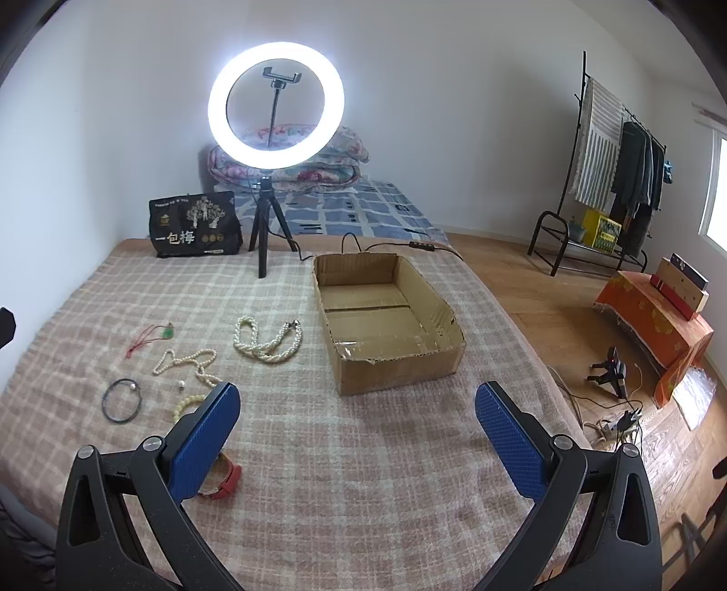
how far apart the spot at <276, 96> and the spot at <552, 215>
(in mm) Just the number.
1861
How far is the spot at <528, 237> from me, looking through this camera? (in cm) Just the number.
194.0
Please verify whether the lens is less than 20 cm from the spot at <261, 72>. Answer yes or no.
No
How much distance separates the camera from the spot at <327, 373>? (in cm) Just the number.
35.0
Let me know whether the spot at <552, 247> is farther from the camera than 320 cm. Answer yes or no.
No
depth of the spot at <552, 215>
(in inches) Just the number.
59.3
